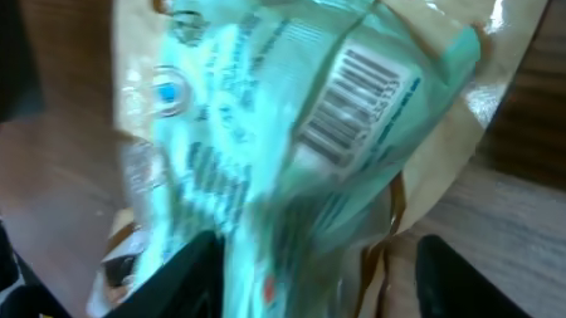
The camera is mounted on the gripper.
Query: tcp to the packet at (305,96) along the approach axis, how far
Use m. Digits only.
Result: 0.010
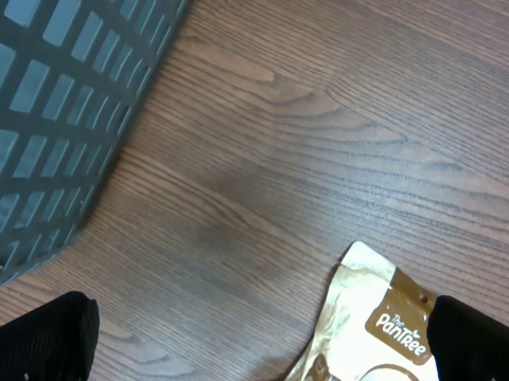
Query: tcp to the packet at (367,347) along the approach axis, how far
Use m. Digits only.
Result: 0.135
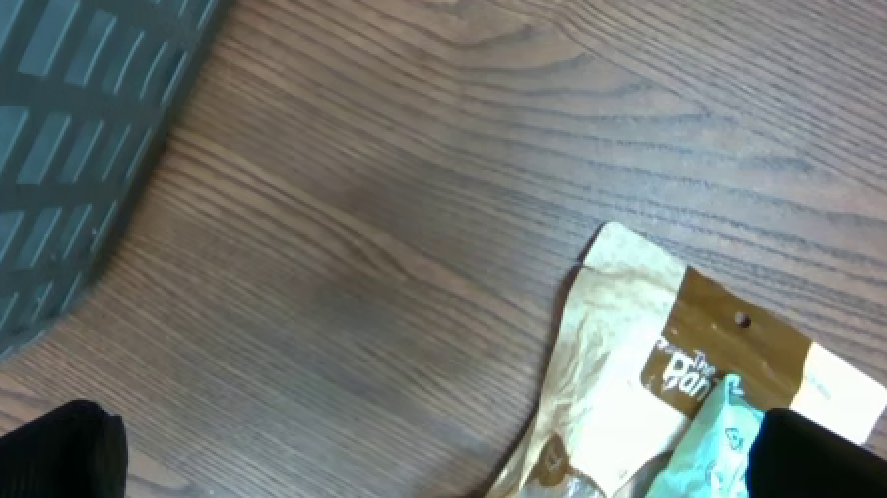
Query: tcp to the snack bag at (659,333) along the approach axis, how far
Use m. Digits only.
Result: 0.180
